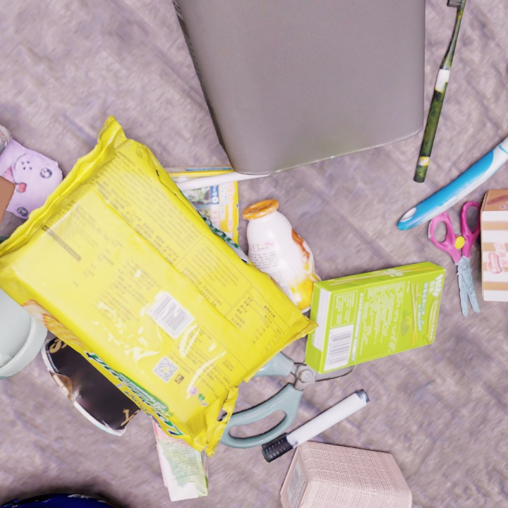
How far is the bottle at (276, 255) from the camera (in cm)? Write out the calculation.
Edges: (244, 209), (311, 305)
Physical size parallel to the image plane ≈ 11.0 cm
Size in the image = √((311 − 244)² + (305 − 209)²) = 117 px
Focal length ≈ 650 px
Depth = focal length × physical size / size in the image = 650 × 11.0 / 117 = 61.1 cm
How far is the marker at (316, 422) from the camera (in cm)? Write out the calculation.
Edges: (263, 455), (367, 395)
Physical size parallel to the image plane ≈ 13.1 cm
Size in the image = √((367 − 263)² + (455 − 395)²) = 120 px
Depth = focal length × physical size / size in the image = 650 × 13.1 / 120 = 71.0 cm
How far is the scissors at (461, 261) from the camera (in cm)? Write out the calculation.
Edges: (466, 201), (466, 315)
Physical size parallel to the image plane ≈ 12.0 cm
Size in the image = 315 − 201 = 114 px
Depth = focal length × physical size / size in the image = 650 × 12.0 / 114 = 68.4 cm
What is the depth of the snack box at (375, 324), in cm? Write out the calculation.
Edges: (307, 337), (438, 312)
Physical size parallel to the image plane ≈ 13.2 cm
Size in the image = √((438 − 307)² + (337 − 312)²) = 133 px
Depth = focal length × physical size / size in the image = 650 × 13.2 / 133 = 64.5 cm
